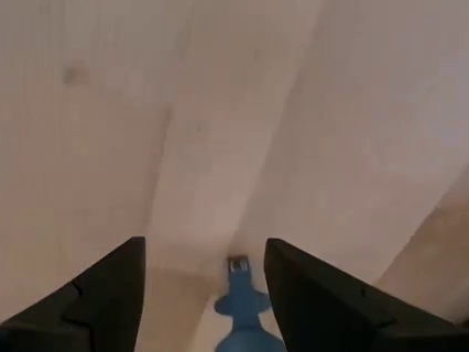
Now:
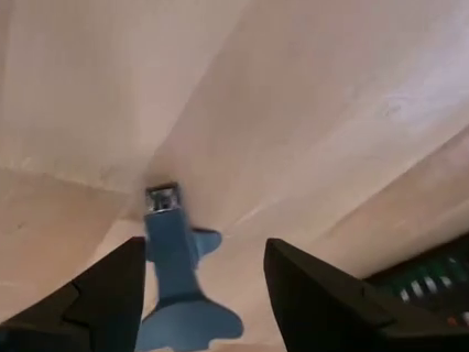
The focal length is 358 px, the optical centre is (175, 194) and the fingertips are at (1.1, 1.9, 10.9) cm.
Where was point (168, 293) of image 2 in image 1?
[239, 325]
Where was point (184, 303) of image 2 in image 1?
[248, 332]
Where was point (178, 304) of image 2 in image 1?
[244, 332]
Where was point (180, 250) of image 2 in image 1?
[250, 300]
